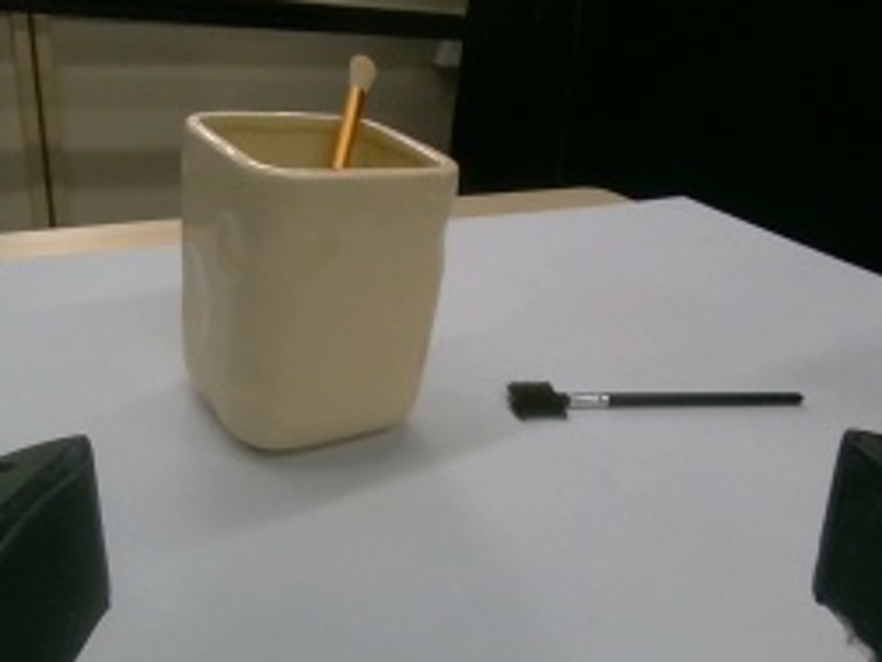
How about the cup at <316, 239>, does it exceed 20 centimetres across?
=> No.
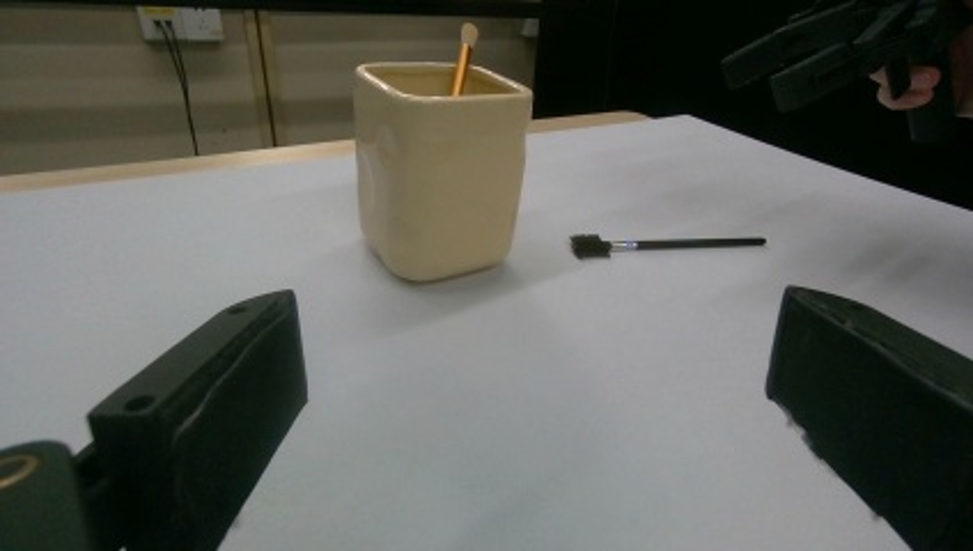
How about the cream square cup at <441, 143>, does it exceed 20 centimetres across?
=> No.
